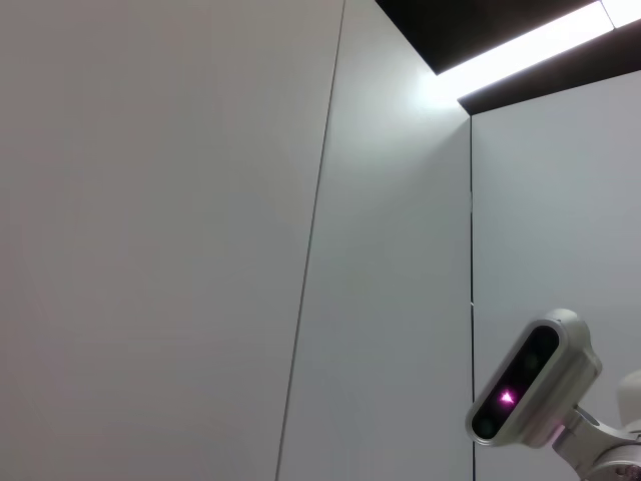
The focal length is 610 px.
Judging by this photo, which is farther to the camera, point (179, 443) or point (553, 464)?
point (553, 464)

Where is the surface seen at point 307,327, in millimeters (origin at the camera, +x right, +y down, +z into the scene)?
(-6, 95, 690)

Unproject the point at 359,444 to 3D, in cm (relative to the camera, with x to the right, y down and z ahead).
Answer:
(5.3, 23.5, 71.7)

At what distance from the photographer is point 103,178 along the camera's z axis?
517 mm

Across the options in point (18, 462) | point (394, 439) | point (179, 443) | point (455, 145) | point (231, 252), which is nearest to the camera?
point (18, 462)

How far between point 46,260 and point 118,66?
0.196 metres

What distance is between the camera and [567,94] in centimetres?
112.0

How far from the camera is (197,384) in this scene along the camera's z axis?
551 millimetres

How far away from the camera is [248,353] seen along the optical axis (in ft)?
1.991

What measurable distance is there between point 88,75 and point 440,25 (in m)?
2.453

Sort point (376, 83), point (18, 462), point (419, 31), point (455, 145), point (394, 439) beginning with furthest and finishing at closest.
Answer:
point (419, 31) → point (455, 145) → point (376, 83) → point (394, 439) → point (18, 462)

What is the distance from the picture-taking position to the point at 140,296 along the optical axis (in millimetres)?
521

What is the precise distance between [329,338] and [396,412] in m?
0.159

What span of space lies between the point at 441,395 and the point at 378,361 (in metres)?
0.163

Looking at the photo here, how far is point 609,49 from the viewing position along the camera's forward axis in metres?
2.283

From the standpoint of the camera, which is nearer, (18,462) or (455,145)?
(18,462)

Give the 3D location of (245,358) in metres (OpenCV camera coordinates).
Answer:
(-0.067, 0.114, 0.603)

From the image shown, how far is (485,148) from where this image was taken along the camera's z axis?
1.196 m

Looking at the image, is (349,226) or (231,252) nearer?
(231,252)

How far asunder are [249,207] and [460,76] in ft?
7.664

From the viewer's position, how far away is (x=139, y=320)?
0.517 meters

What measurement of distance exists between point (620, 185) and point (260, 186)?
2.018 feet

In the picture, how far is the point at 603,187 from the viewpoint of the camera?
98.5cm
